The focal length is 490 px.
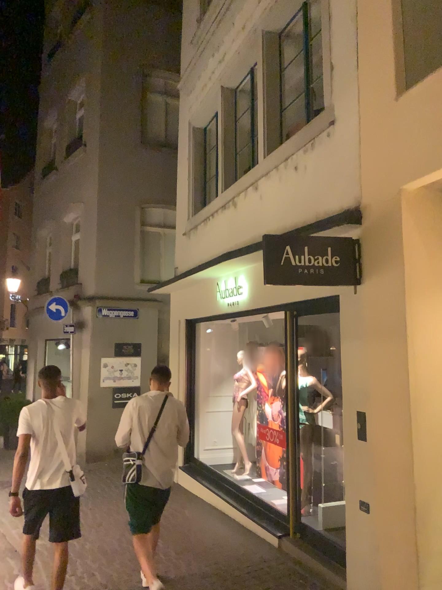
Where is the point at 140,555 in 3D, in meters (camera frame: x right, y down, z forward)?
(-0.58, 1.95, 3.59)

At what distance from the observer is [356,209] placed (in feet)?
12.4

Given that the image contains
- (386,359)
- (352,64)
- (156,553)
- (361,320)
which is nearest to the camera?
(386,359)

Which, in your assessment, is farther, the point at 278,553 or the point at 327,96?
the point at 278,553

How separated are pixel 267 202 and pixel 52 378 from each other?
101 inches

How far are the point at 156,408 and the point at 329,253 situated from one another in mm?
1800

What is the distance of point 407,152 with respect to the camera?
3.22m

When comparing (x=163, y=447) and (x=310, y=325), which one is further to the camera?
(x=310, y=325)

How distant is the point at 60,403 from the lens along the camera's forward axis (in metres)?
3.73

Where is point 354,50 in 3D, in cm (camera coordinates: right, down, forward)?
(108, -191, 394)

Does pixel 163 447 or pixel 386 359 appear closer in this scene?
pixel 386 359

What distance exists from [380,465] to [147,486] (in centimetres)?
176

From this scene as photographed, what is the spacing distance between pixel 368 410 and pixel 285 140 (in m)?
2.66

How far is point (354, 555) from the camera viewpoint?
11.7ft

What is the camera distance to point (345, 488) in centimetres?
364

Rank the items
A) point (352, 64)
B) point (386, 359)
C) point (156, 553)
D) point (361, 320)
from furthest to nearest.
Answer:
point (156, 553), point (352, 64), point (361, 320), point (386, 359)

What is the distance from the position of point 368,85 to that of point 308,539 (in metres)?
4.00

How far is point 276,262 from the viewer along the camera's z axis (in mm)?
3725

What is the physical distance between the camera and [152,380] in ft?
13.2

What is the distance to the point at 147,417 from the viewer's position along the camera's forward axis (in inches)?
152

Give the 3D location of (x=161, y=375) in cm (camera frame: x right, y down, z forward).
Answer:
(-48, 71, 402)

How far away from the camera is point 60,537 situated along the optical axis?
12.1ft

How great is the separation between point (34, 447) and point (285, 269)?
228 centimetres
